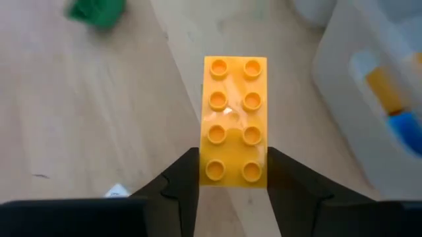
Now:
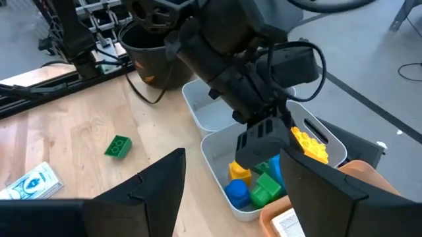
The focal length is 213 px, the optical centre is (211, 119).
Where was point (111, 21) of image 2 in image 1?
out of view
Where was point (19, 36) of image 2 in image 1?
out of view
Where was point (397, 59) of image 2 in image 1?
out of view
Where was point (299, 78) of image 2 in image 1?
moved
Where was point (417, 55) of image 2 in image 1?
out of view
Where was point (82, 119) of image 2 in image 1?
out of view
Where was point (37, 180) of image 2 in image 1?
out of view
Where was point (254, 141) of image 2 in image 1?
moved
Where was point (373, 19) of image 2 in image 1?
out of view
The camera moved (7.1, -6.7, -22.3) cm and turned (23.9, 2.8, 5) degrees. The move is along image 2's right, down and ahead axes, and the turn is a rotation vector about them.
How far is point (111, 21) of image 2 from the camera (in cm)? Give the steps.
In image 1: out of view, so can't triangulate
Depth ~ 192.7 cm
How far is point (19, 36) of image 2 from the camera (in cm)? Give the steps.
In image 1: out of view, so can't triangulate
Depth ~ 260.1 cm
